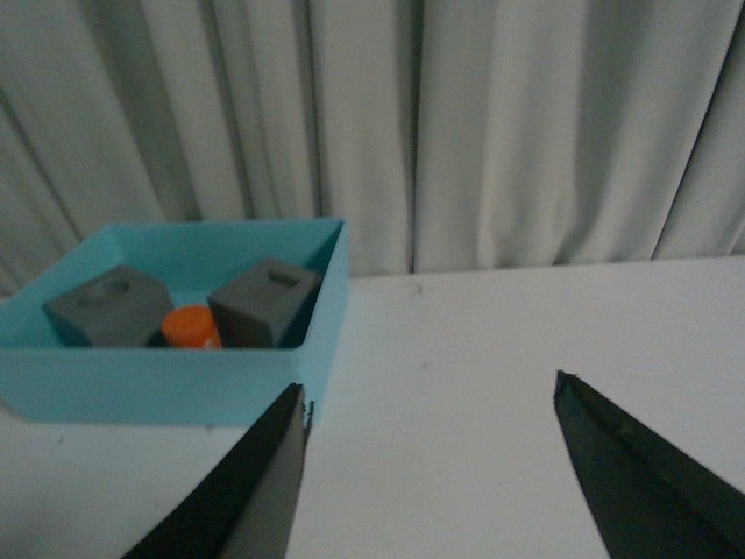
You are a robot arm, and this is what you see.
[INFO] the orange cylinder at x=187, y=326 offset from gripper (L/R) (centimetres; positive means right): -18.6
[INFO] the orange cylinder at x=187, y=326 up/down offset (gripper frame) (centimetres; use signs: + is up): -18.6
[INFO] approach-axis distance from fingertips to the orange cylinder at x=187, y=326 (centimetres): 28.7
